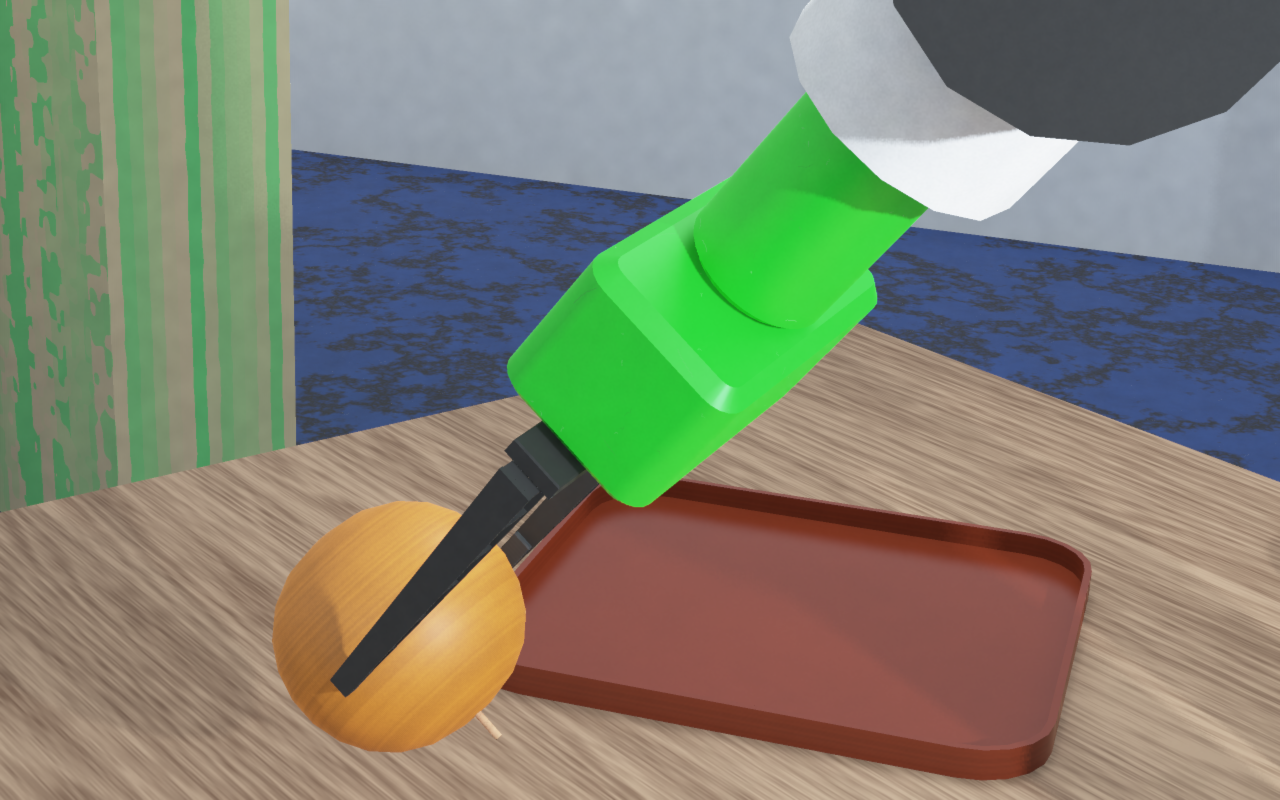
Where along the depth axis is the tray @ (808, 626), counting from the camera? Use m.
0.842 metres

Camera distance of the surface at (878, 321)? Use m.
3.379 metres

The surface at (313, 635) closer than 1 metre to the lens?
yes

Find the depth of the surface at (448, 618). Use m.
0.611 metres

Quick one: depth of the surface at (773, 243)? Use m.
0.497 metres

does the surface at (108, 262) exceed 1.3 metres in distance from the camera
yes

